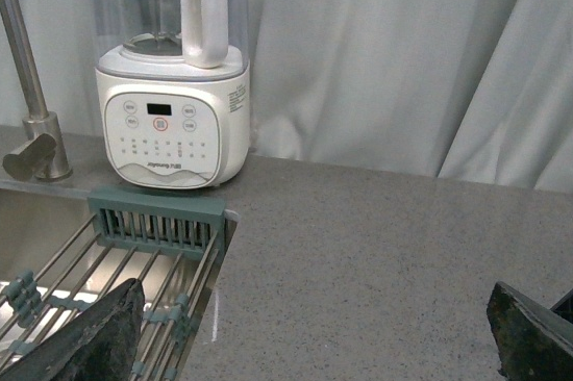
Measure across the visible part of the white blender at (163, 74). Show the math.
Real size ≈ 19.0 cm
Edge pixels: (97, 76), (248, 72)
Size in pixels = √((248 − 97)² + (76 − 72)²) = 151 px
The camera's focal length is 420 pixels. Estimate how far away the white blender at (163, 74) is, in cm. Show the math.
Depth = focal length × real size ÷ size in pixels = 420 × 19.0 ÷ 151 = 52.8 cm
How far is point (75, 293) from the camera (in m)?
0.519
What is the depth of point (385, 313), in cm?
43.0
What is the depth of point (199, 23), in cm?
49.9
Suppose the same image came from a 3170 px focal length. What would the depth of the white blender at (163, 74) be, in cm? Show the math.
Depth = focal length × real size ÷ size in pixels = 3170 × 19.0 ÷ 151 = 398.9 cm
